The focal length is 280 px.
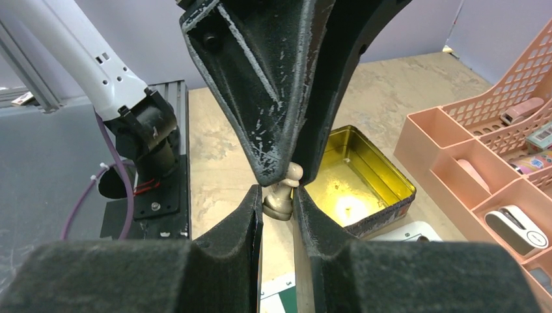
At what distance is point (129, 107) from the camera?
14.55 inches

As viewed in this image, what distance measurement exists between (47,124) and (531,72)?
3.110ft

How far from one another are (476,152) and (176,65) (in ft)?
2.086

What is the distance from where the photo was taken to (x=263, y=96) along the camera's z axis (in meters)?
0.125

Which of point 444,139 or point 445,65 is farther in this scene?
point 445,65

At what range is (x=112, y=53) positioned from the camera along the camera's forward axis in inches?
13.96

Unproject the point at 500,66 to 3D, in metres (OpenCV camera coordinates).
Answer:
(0.514, -0.222, 0.656)

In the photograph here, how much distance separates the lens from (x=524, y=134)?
467 mm

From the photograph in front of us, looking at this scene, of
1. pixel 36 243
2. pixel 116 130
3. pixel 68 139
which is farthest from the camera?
pixel 68 139

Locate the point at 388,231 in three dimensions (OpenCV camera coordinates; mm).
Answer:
(157, 103, 411)

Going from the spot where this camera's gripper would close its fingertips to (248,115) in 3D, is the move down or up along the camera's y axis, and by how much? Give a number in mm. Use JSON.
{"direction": "up", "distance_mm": 36}

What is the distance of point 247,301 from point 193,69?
2.301ft

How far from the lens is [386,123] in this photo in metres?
0.577

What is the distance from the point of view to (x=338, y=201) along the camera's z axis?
44.7 centimetres

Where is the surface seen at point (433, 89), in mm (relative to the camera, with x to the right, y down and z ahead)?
(354, -168, 655)

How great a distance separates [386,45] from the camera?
75.8 centimetres

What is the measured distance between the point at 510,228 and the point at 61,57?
585 millimetres

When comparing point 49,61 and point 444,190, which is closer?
point 444,190

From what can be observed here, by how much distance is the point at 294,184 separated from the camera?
135 millimetres

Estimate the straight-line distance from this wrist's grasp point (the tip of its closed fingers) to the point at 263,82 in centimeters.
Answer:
5.6

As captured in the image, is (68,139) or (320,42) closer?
(320,42)

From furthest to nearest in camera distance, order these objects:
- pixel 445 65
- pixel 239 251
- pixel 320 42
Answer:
pixel 445 65, pixel 320 42, pixel 239 251

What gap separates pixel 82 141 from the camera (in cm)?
56.2

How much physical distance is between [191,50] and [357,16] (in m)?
0.080

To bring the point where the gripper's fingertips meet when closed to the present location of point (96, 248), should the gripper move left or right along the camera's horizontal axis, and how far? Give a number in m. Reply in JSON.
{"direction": "left", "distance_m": 0.021}

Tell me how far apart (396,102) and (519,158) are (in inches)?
9.88

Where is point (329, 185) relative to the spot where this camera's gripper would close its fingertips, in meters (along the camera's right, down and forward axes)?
(0.081, 0.025, 0.322)
